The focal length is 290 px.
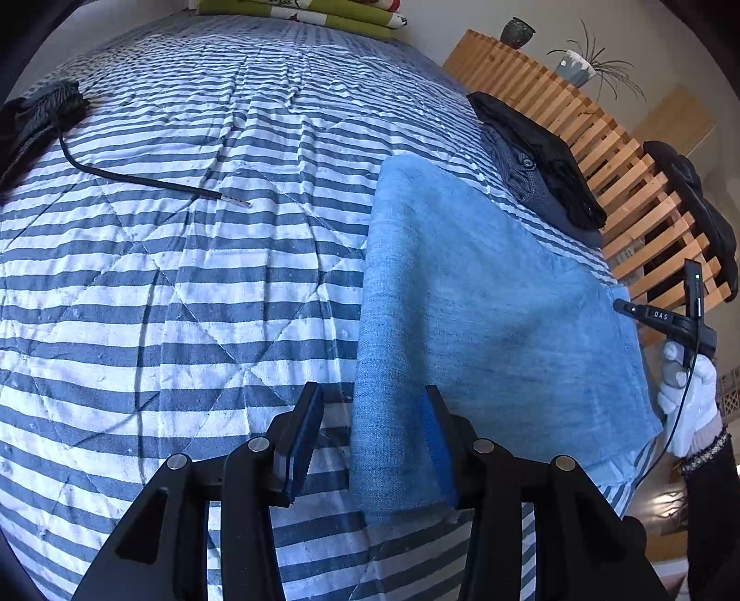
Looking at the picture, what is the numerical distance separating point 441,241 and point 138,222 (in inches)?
9.42

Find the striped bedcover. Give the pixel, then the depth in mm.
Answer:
(185, 301), 145 mm

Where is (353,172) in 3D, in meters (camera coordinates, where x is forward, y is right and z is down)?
(0.254, -0.017, -0.139)

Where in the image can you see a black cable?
(139, 180)

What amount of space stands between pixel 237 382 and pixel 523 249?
0.30 m

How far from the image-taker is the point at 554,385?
0.22m

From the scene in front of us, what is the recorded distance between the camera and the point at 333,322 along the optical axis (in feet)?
0.58

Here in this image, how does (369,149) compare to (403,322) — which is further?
(369,149)

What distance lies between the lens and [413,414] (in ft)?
0.49

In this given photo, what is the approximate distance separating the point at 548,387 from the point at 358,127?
1.152ft

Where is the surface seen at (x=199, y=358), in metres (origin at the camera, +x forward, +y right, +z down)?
(0.136, -0.095, 0.024)

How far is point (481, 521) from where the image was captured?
5.0 cm

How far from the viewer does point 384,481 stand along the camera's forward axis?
0.412ft

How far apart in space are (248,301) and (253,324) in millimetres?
15

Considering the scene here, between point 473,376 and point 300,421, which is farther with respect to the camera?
point 473,376

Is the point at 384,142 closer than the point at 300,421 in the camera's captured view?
No

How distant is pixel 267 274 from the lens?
17.4 cm

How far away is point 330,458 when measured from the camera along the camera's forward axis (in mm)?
141

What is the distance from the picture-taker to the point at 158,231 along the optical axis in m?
0.15
